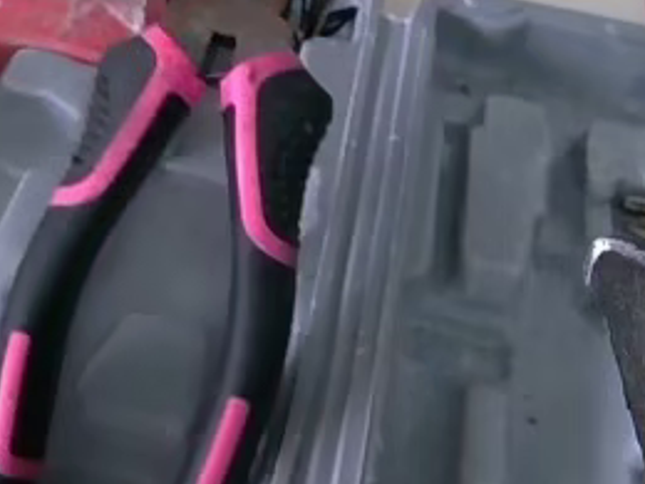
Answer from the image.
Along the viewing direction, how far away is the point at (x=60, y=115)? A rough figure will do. From where the picture was taken, the point at (x=60, y=115) is about 25 centimeters away.
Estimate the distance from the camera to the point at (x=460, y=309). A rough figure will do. The camera is separated from the point at (x=460, y=309) by 23 centimeters.
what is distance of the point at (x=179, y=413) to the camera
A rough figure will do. The camera's distance to the point at (x=179, y=413) comes out to 21 centimeters.
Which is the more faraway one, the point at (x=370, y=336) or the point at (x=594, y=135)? Between the point at (x=370, y=336) and the point at (x=594, y=135), the object deeper in the scene is the point at (x=594, y=135).
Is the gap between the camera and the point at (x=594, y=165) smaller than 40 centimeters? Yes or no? yes
